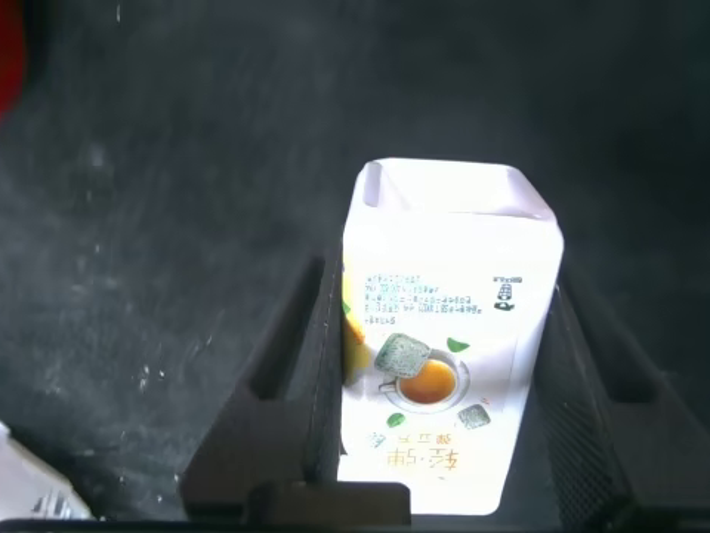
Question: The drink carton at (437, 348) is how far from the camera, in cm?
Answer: About 11.1 cm.

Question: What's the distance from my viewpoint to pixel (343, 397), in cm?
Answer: About 12.0 cm.

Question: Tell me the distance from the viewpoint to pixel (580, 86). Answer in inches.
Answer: About 4.1 in.

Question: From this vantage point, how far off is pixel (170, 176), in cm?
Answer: About 12.3 cm.

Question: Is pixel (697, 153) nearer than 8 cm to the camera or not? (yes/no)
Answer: No.

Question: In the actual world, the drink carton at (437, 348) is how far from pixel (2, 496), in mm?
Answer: About 148 mm.

